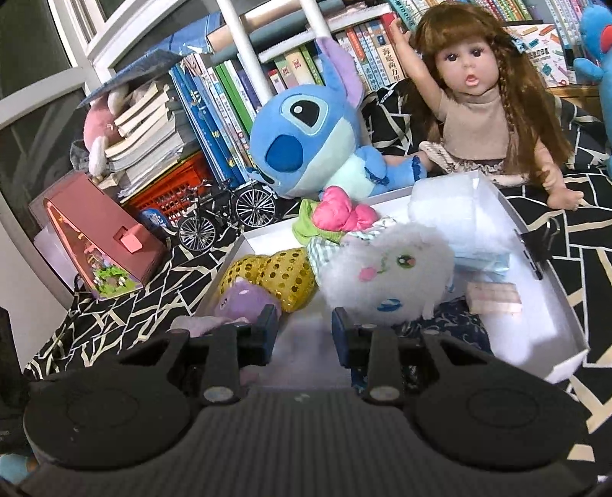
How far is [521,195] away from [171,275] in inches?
20.41

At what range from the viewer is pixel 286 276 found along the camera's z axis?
256 mm

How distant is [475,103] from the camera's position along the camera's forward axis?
23.4 cm

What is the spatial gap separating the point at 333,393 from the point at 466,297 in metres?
0.15

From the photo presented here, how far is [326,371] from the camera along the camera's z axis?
0.633 feet

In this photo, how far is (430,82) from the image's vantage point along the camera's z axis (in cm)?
24.7

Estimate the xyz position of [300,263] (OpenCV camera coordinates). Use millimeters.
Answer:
(-2, 18, 263)

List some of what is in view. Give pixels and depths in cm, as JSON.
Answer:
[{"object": "folded white towel", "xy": [451, 206], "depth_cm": 22.2}, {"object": "white fluffy plush", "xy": [386, 273], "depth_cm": 16.2}]

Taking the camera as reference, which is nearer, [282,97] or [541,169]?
[541,169]

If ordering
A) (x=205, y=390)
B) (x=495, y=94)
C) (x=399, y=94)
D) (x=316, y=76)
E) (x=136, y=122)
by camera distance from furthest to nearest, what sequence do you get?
(x=136, y=122)
(x=316, y=76)
(x=399, y=94)
(x=495, y=94)
(x=205, y=390)

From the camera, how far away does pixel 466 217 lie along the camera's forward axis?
0.705ft

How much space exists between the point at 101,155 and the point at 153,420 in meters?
0.56

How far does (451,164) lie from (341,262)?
21.9 cm

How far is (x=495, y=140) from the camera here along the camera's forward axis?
0.24 metres

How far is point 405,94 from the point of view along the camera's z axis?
0.31 meters

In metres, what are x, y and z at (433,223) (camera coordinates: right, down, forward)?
(0.114, -0.018, 0.230)

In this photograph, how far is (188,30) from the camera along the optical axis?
48.1cm

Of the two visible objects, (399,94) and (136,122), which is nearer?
(399,94)
